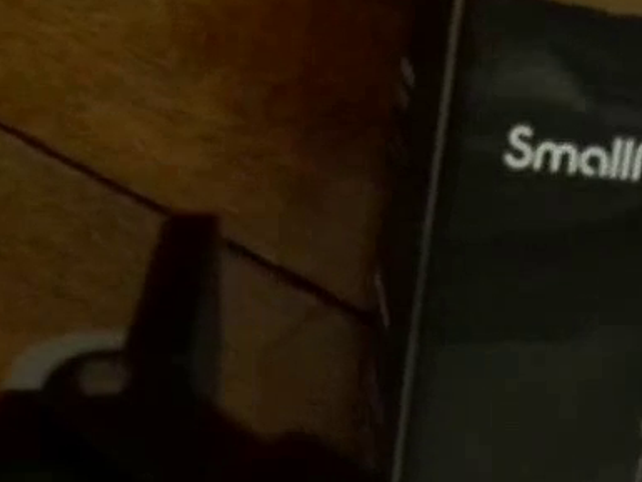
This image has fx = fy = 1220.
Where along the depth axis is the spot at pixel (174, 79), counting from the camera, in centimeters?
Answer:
24.9 cm.
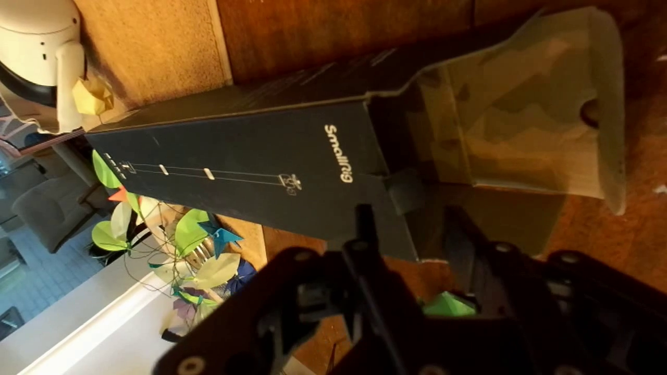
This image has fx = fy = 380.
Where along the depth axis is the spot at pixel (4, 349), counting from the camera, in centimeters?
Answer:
148.2 cm.
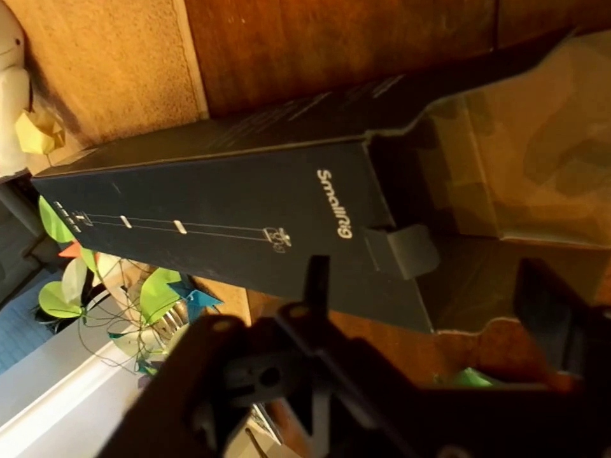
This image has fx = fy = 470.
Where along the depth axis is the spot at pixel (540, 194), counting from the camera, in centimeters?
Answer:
18.9 cm.
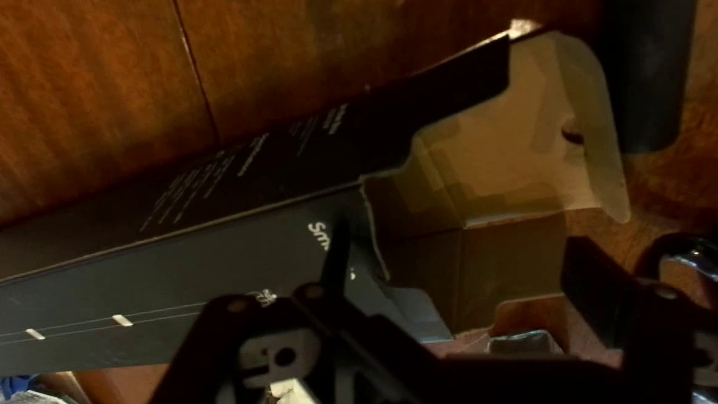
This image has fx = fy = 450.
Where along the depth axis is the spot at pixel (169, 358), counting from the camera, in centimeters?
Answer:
24.5 cm.
